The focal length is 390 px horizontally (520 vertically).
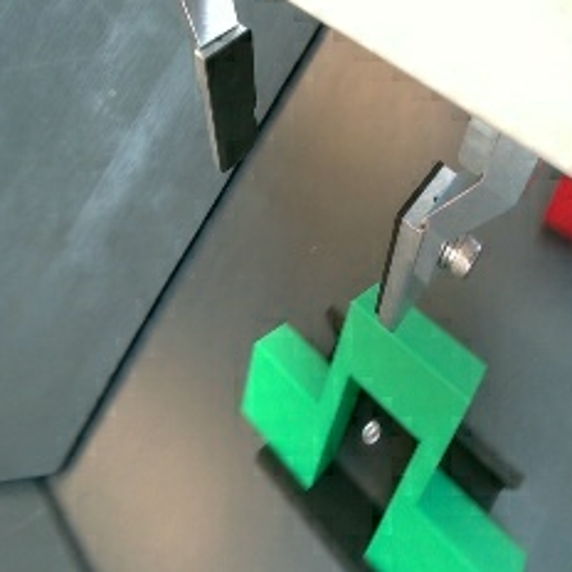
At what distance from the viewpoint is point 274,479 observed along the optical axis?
233 mm

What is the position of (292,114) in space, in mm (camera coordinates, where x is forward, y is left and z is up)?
(344, -6, 114)

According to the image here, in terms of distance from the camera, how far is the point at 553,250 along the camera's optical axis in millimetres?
248

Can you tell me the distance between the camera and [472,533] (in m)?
0.183

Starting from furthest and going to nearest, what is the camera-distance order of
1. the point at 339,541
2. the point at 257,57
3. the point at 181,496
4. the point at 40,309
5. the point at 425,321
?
the point at 257,57, the point at 40,309, the point at 181,496, the point at 339,541, the point at 425,321

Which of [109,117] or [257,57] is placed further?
[257,57]

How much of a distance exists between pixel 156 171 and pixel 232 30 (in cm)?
20.3

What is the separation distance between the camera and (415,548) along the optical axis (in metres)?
0.189

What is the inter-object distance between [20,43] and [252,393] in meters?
0.264

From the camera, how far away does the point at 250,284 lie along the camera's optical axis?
1.032 feet

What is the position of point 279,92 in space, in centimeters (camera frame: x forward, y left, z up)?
(35.4, 0.6, 13.3)

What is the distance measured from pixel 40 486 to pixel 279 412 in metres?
0.240

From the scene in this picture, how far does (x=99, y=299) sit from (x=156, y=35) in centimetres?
16.9

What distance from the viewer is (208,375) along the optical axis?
12.06 inches

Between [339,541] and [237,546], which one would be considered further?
[237,546]

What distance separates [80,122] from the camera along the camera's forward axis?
0.305 meters

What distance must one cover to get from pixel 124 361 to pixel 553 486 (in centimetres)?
32.1

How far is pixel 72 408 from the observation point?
320 millimetres

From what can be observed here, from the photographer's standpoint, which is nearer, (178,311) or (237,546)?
(237,546)

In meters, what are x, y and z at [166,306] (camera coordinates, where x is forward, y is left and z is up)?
(0.336, 0.105, -0.014)

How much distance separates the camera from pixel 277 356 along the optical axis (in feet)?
0.762

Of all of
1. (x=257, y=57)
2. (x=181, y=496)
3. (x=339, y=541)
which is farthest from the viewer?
(x=257, y=57)

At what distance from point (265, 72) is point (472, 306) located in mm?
225
